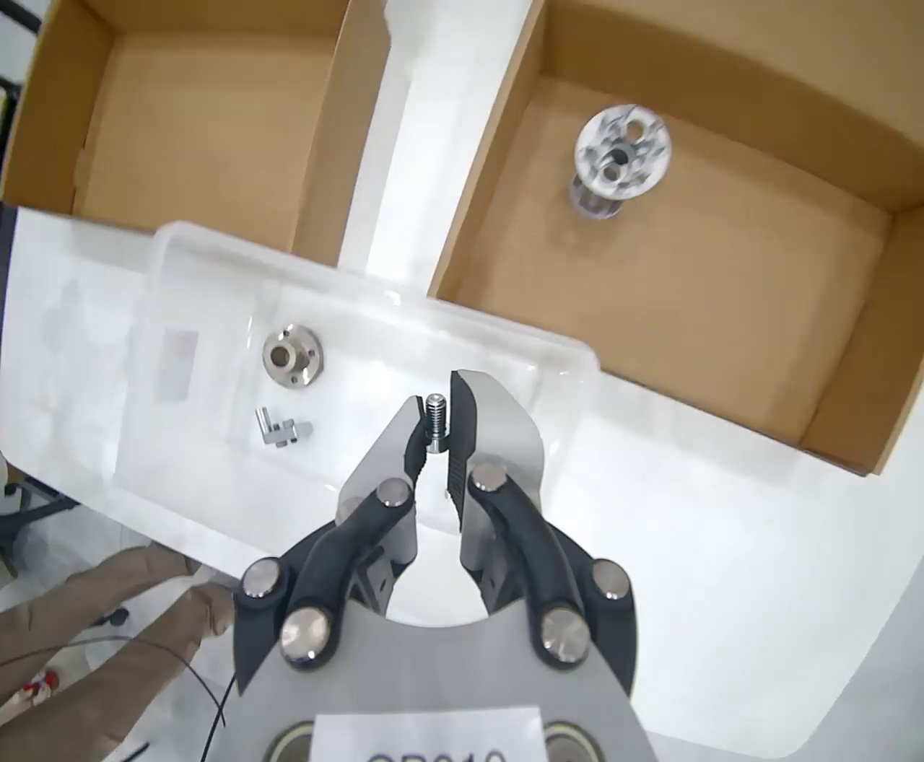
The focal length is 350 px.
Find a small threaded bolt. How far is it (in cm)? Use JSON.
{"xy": [437, 416], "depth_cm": 11.7}
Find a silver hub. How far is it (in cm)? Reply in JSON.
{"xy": [622, 156], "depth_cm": 21.7}
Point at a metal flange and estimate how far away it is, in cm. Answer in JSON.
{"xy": [292, 356], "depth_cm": 29.3}
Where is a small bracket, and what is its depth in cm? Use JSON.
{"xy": [281, 431], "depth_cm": 31.6}
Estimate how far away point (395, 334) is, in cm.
30.8
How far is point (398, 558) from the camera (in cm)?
8.7
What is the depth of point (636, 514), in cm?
29.5
